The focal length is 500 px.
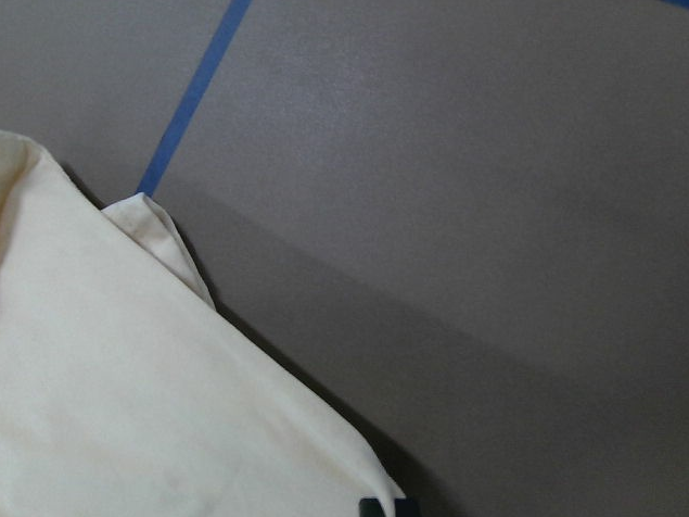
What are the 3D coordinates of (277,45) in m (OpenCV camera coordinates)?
(-0.030, -0.094, 0.220)

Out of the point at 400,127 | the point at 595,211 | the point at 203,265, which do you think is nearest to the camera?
the point at 595,211

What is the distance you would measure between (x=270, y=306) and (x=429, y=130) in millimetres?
95

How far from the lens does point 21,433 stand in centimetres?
23.9

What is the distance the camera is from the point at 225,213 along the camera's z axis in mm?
221

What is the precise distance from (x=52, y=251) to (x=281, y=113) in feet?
0.44

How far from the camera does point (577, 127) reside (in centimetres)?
17.3

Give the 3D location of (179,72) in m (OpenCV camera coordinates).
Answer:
(-0.079, -0.089, 0.239)

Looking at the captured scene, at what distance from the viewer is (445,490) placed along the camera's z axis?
0.18 m

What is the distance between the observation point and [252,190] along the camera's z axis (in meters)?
0.22

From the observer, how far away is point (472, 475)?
0.569 ft

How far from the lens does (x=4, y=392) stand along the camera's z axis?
9.72 inches

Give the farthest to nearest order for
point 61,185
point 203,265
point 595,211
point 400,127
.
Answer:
1. point 61,185
2. point 203,265
3. point 400,127
4. point 595,211

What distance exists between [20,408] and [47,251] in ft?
0.25

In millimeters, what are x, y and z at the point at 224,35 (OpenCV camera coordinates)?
(-56, -103, 232)

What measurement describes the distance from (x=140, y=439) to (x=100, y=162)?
0.14m

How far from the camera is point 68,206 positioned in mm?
245

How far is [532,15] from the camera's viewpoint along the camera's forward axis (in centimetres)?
18.2

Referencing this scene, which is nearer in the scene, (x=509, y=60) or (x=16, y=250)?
(x=509, y=60)

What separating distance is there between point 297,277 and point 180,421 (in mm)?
77

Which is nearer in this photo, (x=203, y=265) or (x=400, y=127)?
(x=400, y=127)

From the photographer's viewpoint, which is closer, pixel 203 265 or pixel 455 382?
pixel 455 382

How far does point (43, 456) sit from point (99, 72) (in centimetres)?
19.0
